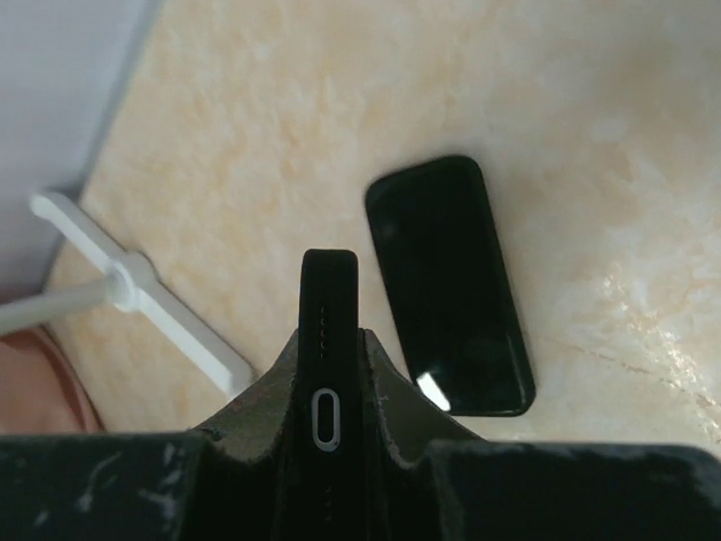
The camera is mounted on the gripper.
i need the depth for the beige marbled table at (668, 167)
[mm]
Roughly 217 mm.
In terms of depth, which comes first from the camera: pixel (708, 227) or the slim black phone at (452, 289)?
Pixel (708, 227).
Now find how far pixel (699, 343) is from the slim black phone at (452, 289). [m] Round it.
Roughly 0.12 m.
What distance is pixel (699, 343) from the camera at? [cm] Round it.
Roughly 23 cm.
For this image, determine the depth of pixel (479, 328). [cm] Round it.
Roughly 28 cm.
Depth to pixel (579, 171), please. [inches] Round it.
Roughly 9 in.
